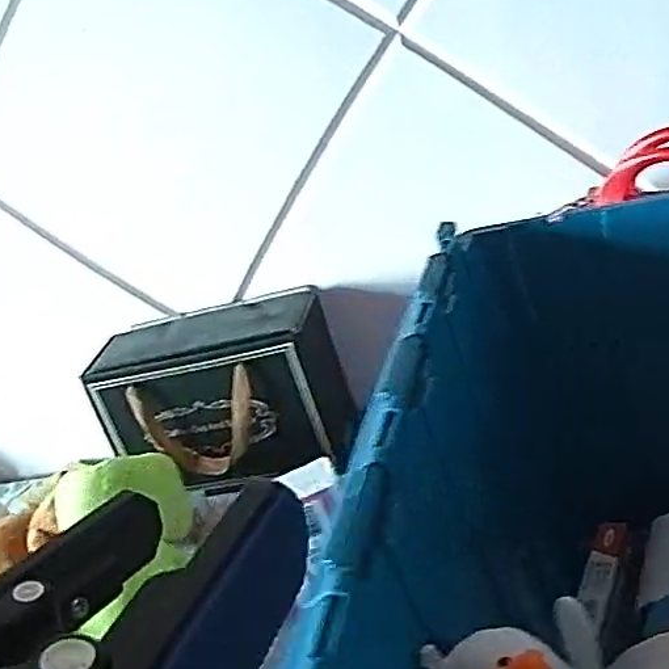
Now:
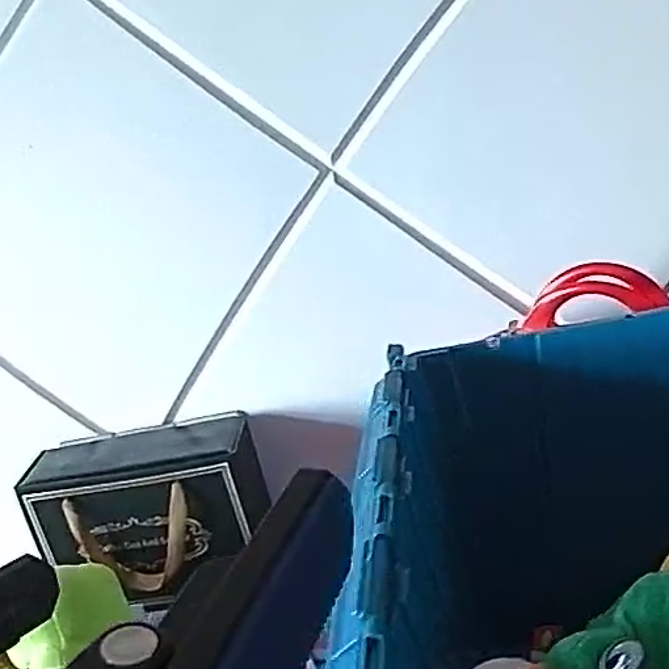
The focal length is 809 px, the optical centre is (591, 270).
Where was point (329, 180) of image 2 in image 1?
[396, 42]
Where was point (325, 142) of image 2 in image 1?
[390, 3]
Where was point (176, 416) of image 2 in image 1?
[246, 293]
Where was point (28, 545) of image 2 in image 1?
[96, 433]
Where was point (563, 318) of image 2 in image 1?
[644, 185]
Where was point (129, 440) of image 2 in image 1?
[198, 320]
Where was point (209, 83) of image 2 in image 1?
out of view
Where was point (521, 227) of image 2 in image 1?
[606, 80]
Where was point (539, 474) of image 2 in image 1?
[606, 361]
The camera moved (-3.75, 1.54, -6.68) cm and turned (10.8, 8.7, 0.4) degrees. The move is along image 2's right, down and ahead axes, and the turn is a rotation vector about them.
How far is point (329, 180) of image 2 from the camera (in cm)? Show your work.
In image 1: (396, 42)
Lens distortion: too large to triangulate
Depth ≈ 87.5 cm
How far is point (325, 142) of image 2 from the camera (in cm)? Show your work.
In image 1: (390, 3)
Lens distortion: too large to triangulate
Depth ≈ 86.6 cm
